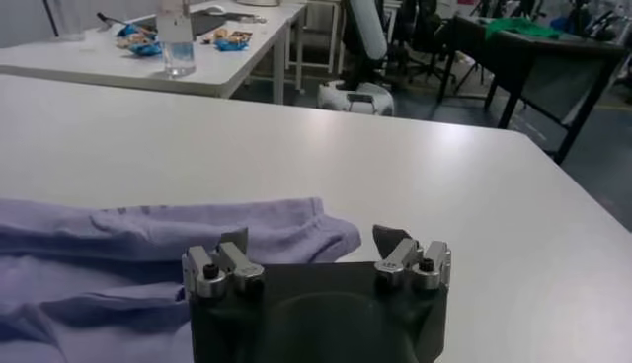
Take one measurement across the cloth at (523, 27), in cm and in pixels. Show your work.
Actual span ≈ 43.9 cm
Edge pixels: (486, 28), (549, 27)
Apparent span = √((549 - 486)² + (28 - 27)²) = 63 px
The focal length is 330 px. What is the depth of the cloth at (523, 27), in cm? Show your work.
Depth = focal length · actual span / apparent span = 330 · 43.9 / 63 = 230.0 cm
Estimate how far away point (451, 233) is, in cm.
36.3
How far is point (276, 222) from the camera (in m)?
0.34
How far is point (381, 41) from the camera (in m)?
2.12
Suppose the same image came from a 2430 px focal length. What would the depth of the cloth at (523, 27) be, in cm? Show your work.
Depth = focal length · actual span / apparent span = 2430 · 43.9 / 63 = 1693.3 cm
